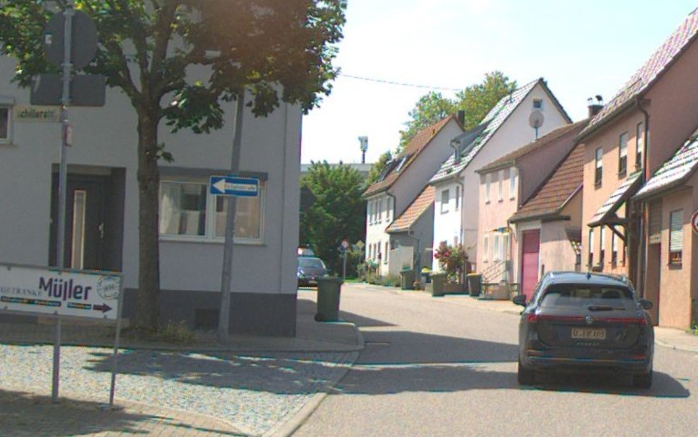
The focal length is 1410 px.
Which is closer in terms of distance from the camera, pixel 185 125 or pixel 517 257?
pixel 185 125

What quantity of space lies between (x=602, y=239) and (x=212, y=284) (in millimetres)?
23966

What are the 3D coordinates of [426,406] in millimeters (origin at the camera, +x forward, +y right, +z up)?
(15971, 875, -2031)

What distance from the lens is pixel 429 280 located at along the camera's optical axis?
75337 millimetres

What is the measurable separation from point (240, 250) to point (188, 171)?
1.62 metres

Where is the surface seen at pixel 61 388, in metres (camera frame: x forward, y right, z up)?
(16.61, -3.28, -1.86)

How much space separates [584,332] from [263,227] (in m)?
9.61

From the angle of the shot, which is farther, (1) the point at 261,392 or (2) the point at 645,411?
(1) the point at 261,392

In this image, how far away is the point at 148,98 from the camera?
73.8ft

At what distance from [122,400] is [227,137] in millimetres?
10953

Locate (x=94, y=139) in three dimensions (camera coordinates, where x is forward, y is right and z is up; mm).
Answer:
(25364, -4409, 1307)

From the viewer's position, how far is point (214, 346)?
73.7 feet

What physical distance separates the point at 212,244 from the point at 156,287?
10.2 feet

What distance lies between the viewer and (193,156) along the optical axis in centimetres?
2568

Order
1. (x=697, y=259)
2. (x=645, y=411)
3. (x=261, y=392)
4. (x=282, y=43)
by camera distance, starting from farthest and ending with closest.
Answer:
(x=697, y=259) → (x=282, y=43) → (x=261, y=392) → (x=645, y=411)

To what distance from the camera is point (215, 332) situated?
25662mm

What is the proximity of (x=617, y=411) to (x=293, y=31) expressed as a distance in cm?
867

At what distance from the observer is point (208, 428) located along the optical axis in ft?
43.5

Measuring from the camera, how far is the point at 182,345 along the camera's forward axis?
22.2 meters

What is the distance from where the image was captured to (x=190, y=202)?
29.8 meters

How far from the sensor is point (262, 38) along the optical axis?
21240mm

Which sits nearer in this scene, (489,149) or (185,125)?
(185,125)

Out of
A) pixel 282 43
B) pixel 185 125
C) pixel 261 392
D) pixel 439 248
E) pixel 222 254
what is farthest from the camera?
pixel 439 248
